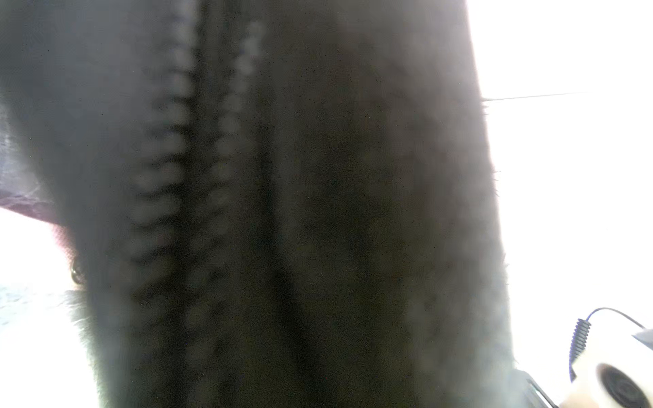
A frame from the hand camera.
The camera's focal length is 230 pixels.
Quick one: depth of pixel (569, 83)?
Along the camera's viewing axis, pixel (569, 83) is 53.0 centimeters out.

Let me know the depth of pixel (538, 256).
Relative to the camera, pixel (538, 256) sits at a depth of 58.1 centimeters.

Report the depth value at pixel (584, 22).
Pixel (584, 22) sits 39.2 centimeters from the camera.

